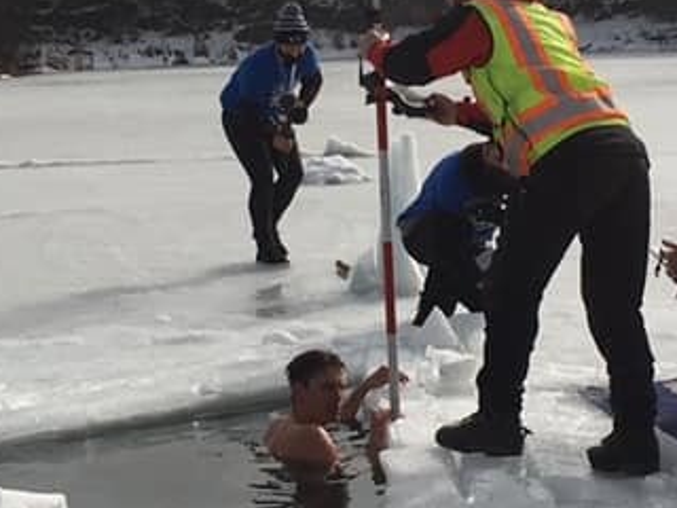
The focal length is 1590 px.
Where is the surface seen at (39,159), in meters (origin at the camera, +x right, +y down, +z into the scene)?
(-2.96, -0.94, 15.73)

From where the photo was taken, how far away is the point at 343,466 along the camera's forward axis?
18.1 ft

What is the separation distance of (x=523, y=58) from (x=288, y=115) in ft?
15.3

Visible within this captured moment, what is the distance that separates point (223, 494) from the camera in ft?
17.2

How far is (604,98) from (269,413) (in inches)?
83.3

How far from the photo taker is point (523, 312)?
4.88 metres

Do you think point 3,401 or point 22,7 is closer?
point 3,401

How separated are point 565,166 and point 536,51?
14.2 inches

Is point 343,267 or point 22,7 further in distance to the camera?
point 22,7

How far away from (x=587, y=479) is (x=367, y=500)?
2.41 ft

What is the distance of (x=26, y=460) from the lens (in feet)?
18.4

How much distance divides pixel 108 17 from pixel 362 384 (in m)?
37.2

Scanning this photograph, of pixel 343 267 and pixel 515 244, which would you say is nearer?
pixel 515 244

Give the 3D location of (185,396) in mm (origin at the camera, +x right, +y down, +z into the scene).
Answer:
(-598, 555, 6244)

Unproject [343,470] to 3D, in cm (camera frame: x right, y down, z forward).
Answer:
(2, 74, 546)

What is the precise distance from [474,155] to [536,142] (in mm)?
2176

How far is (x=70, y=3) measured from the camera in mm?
42328

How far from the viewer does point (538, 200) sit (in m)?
4.79

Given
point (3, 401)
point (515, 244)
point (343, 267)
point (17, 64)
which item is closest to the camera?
point (515, 244)

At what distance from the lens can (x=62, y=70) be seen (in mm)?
37937

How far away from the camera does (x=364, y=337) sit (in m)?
7.06

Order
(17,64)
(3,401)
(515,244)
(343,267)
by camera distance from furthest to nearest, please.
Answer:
(17,64), (343,267), (3,401), (515,244)

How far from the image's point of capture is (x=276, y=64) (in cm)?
931
